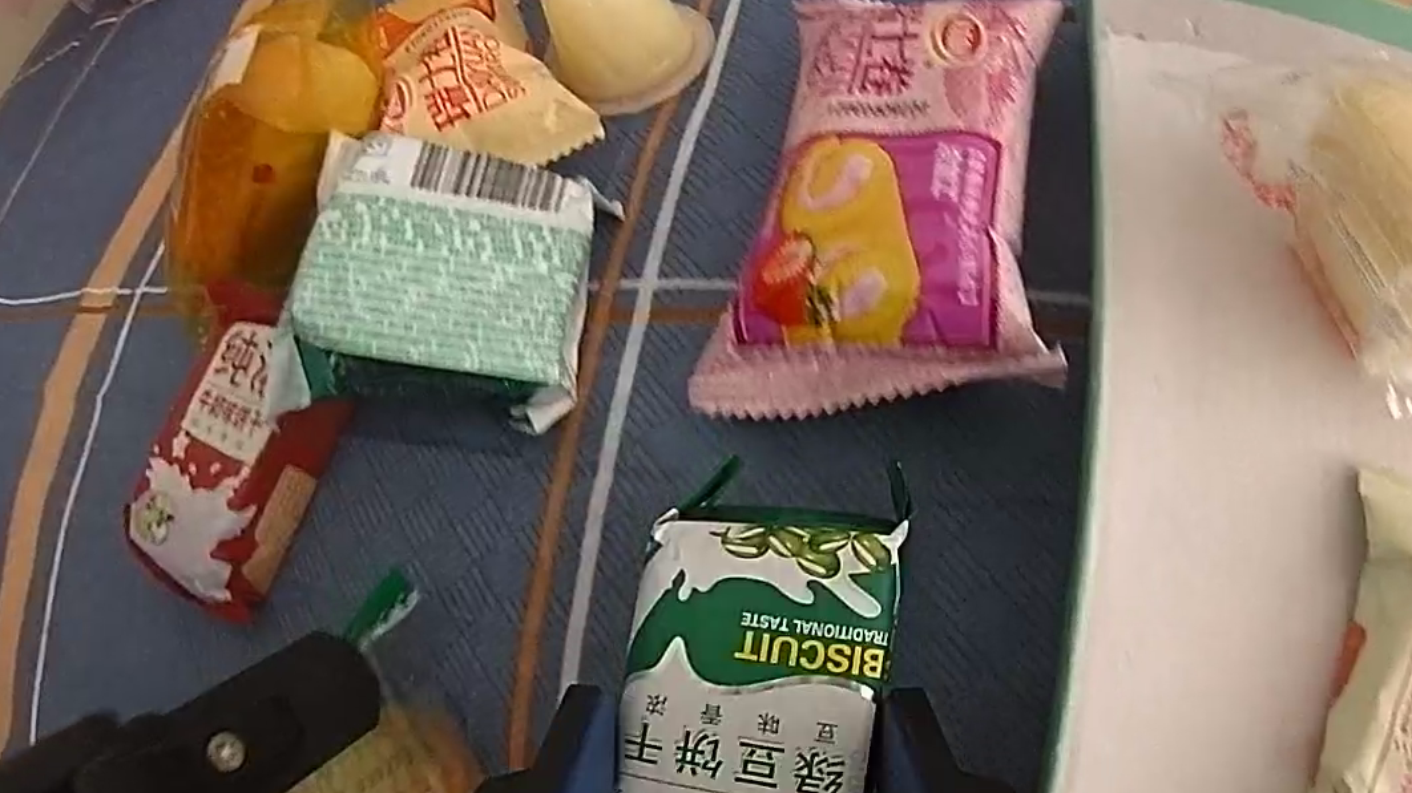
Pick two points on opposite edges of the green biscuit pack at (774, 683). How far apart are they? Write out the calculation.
True size ≈ 3.8 cm
Opposite edges: (628, 661), (875, 699)
Size in pixels = √((875 − 628)² + (699 − 661)²) = 250 px
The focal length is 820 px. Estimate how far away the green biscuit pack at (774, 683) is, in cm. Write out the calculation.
Depth = focal length × true size / size in pixels = 820 × 3.8 / 250 = 12.5 cm
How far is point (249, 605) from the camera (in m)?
0.167
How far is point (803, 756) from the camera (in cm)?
11.4
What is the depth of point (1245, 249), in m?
0.144
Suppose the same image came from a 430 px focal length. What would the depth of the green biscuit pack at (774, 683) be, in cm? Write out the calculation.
Depth = focal length × true size / size in pixels = 430 × 3.8 / 250 = 6.5 cm
